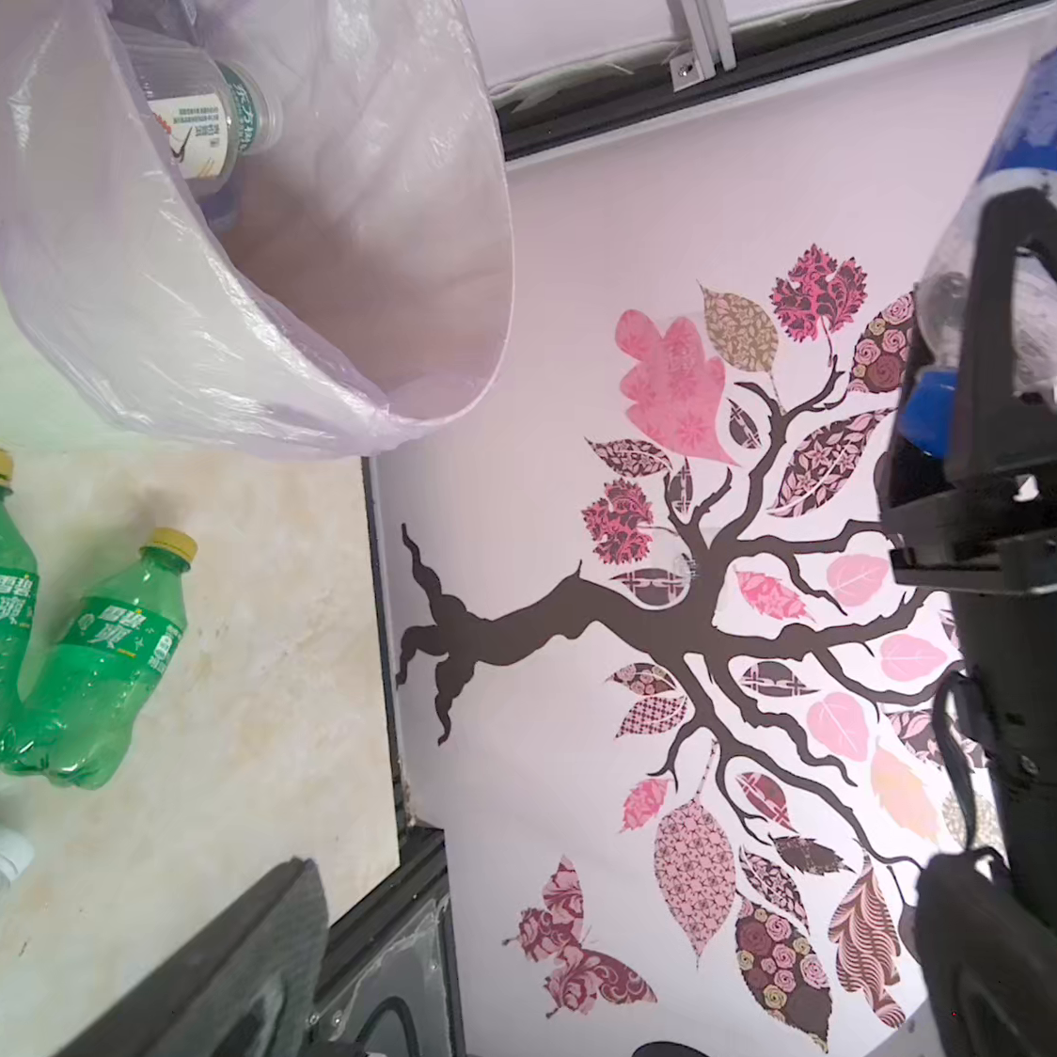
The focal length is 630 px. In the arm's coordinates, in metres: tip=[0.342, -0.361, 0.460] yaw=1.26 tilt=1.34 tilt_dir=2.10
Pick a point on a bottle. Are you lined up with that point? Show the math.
Bottle: pixel (69, 734)
Spot straight below the gripper: left of the image
Gap right in the image: about 0.160 m
Gap up in the image: about 0.043 m
Image right, in the arm's axes = (cos(yaw), sin(yaw)) = (cos(1.26), sin(1.26)) = (0.306, 0.952)
Image up, in the arm's axes = (-sin(yaw), cos(yaw)) = (-0.952, 0.306)
Move = gap right * image right + gap up * image up = 0.160 * (0.306, 0.952) + 0.043 * (-0.952, 0.306) = (0.008, 0.165) m
Target = tip + move = (0.342, -0.361) + (0.008, 0.165) = (0.350, -0.196) m
Length of the move = sqrt(0.008^2 + 0.165^2) = 0.165 m
Lined up (within 0.02 m)? 0.165 >= 0.02, so no
